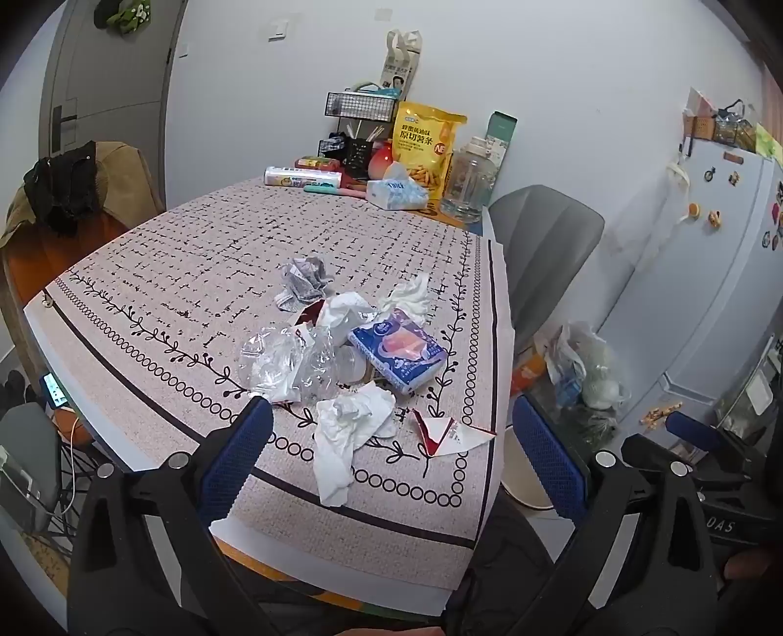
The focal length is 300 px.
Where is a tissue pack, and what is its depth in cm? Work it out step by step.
Location: (398, 347)
Edges: (374, 323), (430, 379)
Size in pixels = √((430 - 374)² + (379 - 323)²) = 79 px
Physical size ≈ 6.8 cm
Distance from the camera = focal length × physical size / size in pixels = 300 × 6.8 / 79 = 25.8 cm
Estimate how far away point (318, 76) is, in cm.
94.2
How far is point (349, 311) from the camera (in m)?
0.259
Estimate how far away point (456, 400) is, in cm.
27.8
